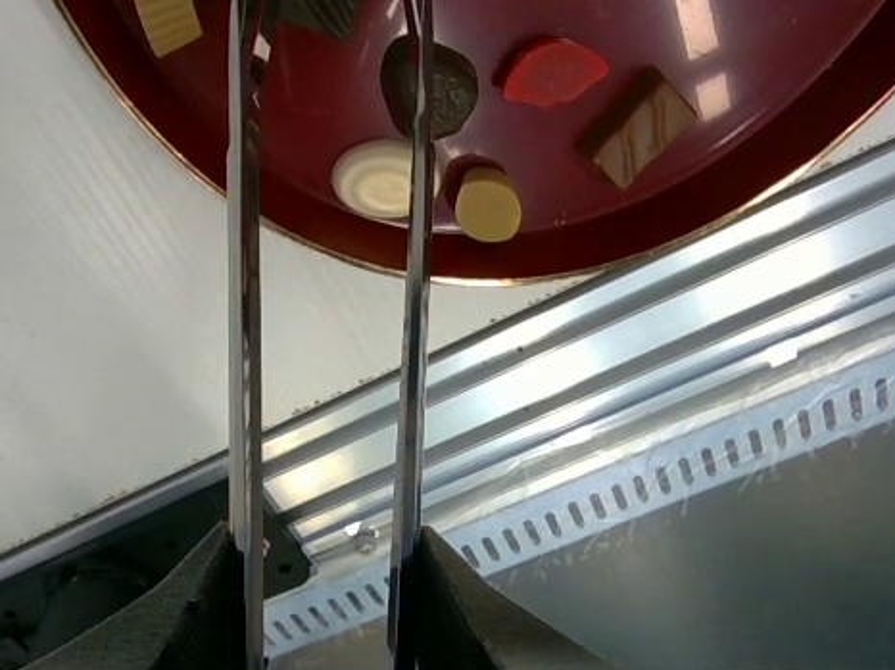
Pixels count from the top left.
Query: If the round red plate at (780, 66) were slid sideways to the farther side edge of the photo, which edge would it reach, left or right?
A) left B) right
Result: A
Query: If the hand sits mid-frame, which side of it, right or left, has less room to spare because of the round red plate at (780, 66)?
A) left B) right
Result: B
